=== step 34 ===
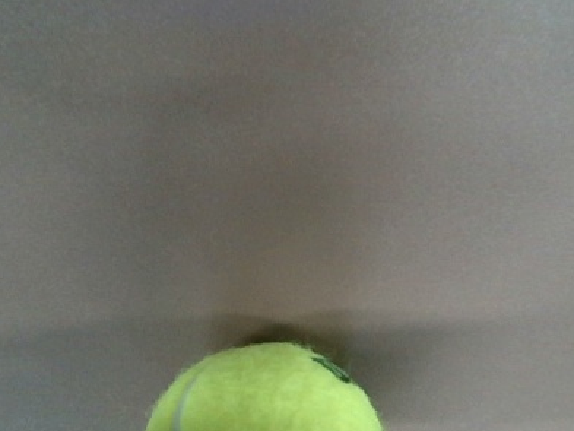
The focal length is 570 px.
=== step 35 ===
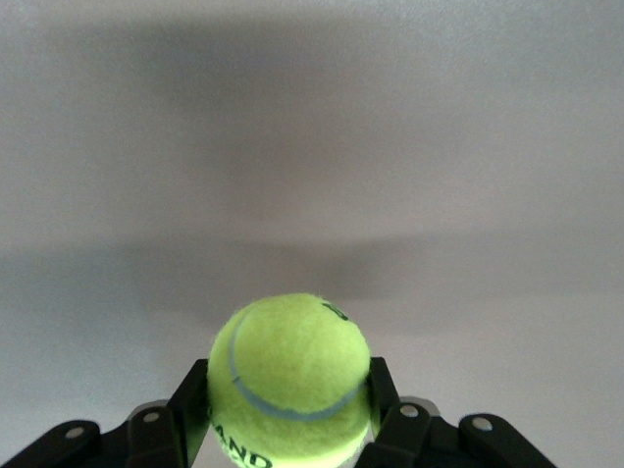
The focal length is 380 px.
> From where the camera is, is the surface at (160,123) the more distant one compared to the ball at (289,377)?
Yes.
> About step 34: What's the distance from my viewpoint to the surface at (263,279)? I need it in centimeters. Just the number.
15.7
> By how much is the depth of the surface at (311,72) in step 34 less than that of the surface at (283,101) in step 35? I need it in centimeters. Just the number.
2.8
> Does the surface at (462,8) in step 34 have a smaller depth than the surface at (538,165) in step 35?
Yes.
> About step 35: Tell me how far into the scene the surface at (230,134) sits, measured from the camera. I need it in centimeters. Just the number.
17.1
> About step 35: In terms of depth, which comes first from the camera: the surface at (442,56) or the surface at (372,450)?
surface at (372,450)
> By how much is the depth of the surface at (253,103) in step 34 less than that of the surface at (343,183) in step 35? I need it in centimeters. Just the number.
4.3
